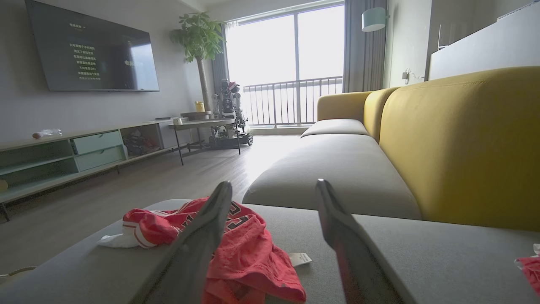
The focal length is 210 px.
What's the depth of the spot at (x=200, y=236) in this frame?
approximately 77 millimeters
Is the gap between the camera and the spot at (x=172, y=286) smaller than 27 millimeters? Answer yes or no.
no
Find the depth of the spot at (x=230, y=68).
approximately 3749 millimeters
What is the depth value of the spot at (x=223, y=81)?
approximately 2857 millimeters
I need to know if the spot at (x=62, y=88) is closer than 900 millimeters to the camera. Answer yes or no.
no
